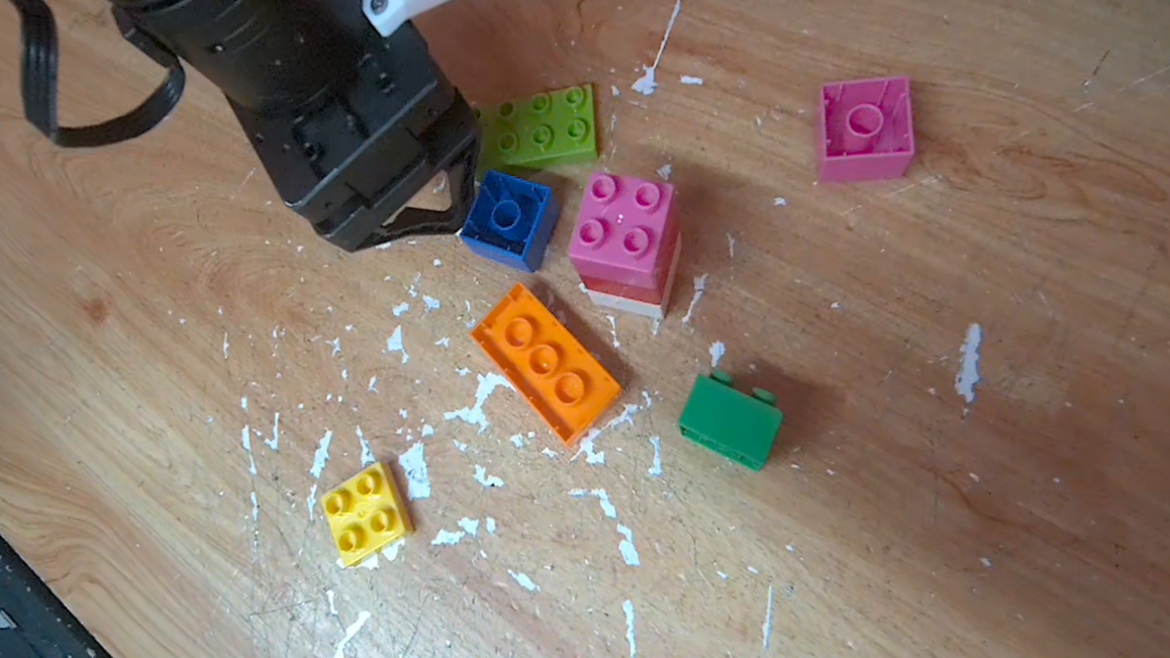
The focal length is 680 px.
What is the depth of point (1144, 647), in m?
0.221
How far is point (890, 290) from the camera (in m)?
0.268
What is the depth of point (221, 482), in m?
0.327
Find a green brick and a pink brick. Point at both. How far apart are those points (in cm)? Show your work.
Green brick: at (734, 423), depth ≈ 24.0 cm
Pink brick: at (862, 107), depth ≈ 26.4 cm
Offset across the image ≈ 12.6 cm
Depth offset = 26.4 − 24.0 = 2.4 cm
Distance = √(offset across the image² + depth offset²) = √(12.6² + 2.4²) = 12.8 cm
